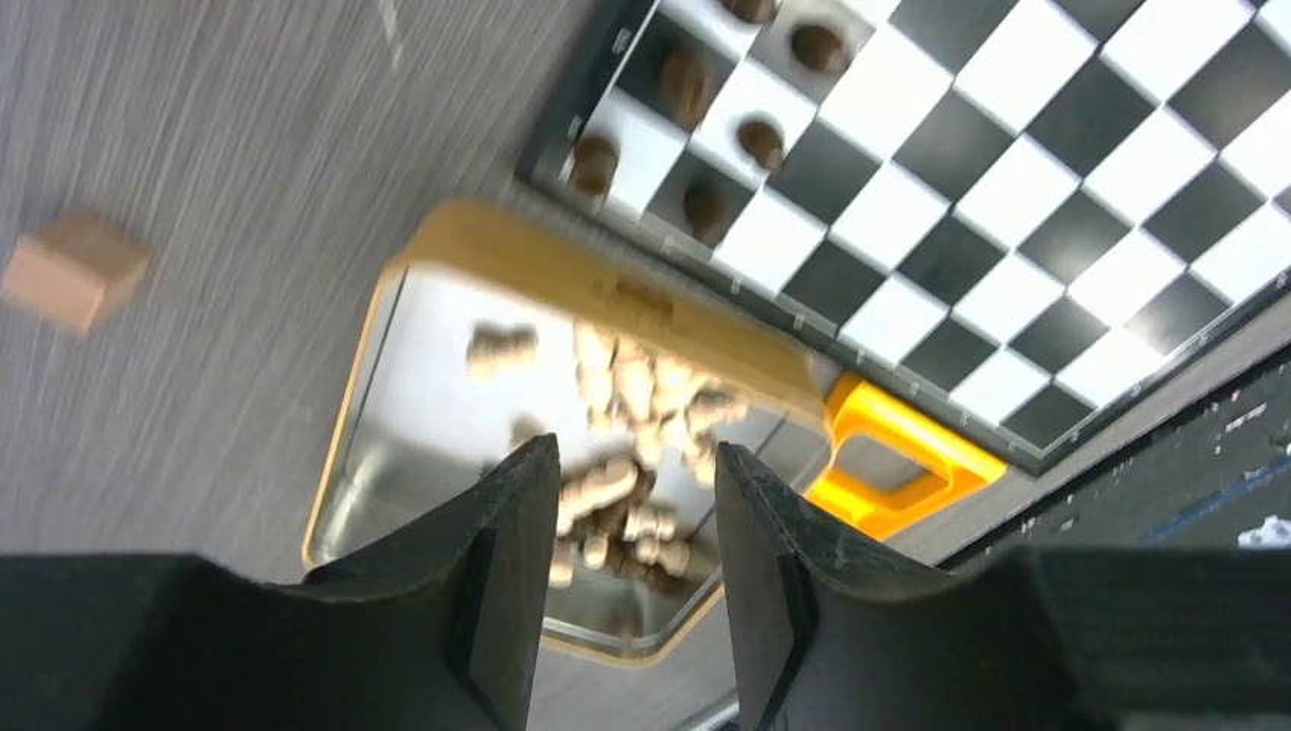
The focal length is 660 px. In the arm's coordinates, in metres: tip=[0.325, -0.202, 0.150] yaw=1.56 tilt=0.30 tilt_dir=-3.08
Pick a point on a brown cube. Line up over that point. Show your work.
Brown cube: at (78, 267)
Going straight down, the gripper lands at: (642, 242)
Error right in the image ≈ -0.212 m
Error up in the image ≈ -0.006 m
Image right, in the arm's axes = (cos(yaw), sin(yaw)) = (cos(1.56), sin(1.56)) = (0.011, 1.000)
Image up, in the arm's axes = (-sin(yaw), cos(yaw)) = (-1.000, 0.011)
Move = error right × image right + error up × image up = -0.212 × (0.011, 1.000) + (-0.006) × (-1.000, 0.011) = (0.004, -0.212) m
New position = tip + move = (0.325, -0.202) + (0.004, -0.212) = (0.329, -0.414) m
Distance to move = √(0.004² + (-0.212)²) = 0.212 m
Lined up before moving (within 0.02 m)? 0.212 ≥ 0.02, so no
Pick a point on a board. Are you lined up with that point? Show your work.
Board: at (1007, 232)
Going straight down, the gripper lands at: (642, 242)
Error right in the image ≈ 0.138 m
Error up in the image ≈ 0.006 m
Image right, in the arm's axes = (cos(yaw), sin(yaw)) = (cos(1.56), sin(1.56)) = (0.011, 1.000)
Image up, in the arm's axes = (-sin(yaw), cos(yaw)) = (-1.000, 0.011)
Move = error right × image right + error up × image up = 0.138 × (0.011, 1.000) + 0.006 × (-1.000, 0.011) = (-0.004, 0.138) m
New position = tip + move = (0.325, -0.202) + (-0.004, 0.138) = (0.321, -0.064) m
Distance to move = √((-0.004)² + 0.138²) = 0.138 m
Lined up (within 0.02 m)? 0.138 ≥ 0.02, so no
